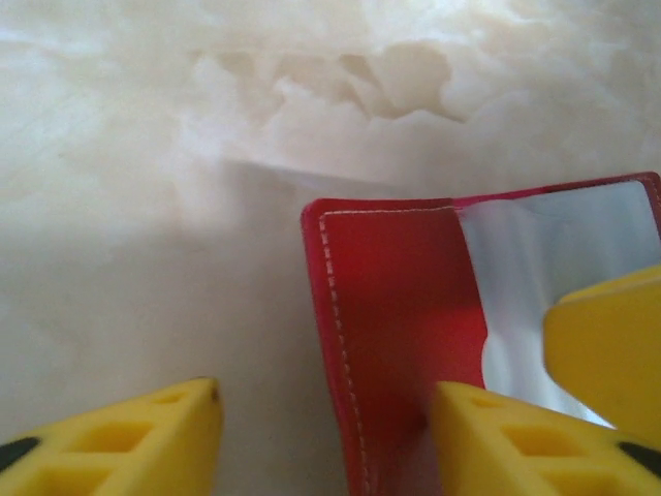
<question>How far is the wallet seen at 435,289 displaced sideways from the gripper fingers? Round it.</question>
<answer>Close to 1 inch to the right.</answer>
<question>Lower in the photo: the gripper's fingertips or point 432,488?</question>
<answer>In the photo, point 432,488 appears lower than the gripper's fingertips.</answer>
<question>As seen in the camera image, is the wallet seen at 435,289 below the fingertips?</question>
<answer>No.</answer>
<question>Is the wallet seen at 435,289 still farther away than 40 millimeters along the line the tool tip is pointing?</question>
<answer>no</answer>
